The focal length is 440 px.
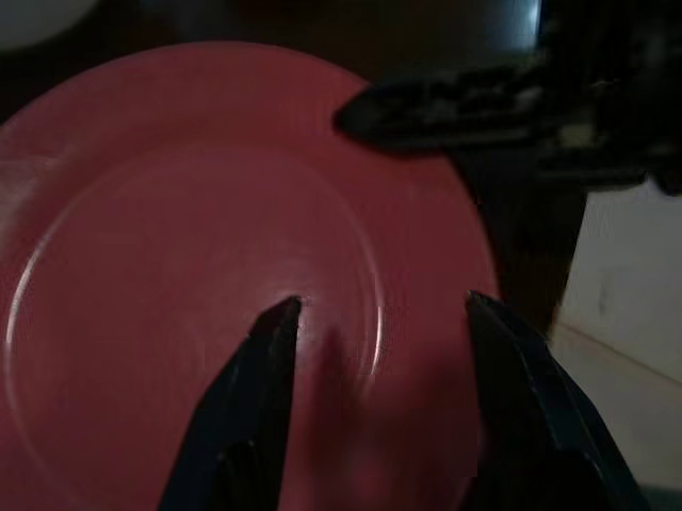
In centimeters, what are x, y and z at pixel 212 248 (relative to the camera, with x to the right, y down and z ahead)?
(-5.1, -0.2, 16.5)

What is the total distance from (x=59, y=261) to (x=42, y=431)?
6.3cm

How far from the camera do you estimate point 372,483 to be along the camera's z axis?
0.431 ft

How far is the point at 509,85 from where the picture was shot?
0.126 m

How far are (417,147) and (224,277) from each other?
0.084 meters

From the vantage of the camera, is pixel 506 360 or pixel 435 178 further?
pixel 435 178

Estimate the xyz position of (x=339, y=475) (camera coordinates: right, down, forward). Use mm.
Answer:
(-2, 70, 136)

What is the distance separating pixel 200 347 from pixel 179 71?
0.109 metres

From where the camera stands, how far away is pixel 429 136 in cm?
14.2

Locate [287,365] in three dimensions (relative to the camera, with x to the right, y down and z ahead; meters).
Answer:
(-0.013, 0.024, 0.094)

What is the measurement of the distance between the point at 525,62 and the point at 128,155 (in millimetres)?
150

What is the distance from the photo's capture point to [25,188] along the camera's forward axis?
0.168 metres

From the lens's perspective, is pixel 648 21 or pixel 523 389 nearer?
pixel 523 389

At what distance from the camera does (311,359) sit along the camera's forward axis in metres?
0.147

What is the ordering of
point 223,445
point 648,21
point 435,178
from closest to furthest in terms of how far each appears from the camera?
point 223,445 → point 648,21 → point 435,178

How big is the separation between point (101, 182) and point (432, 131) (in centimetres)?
13.4

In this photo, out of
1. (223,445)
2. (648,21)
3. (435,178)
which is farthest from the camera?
(435,178)

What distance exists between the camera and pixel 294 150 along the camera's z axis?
0.550ft

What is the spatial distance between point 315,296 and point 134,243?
78mm

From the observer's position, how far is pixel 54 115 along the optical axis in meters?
0.166

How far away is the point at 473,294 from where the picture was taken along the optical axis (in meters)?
0.108

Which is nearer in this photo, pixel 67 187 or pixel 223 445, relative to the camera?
pixel 223 445

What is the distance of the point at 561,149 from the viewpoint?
0.428ft
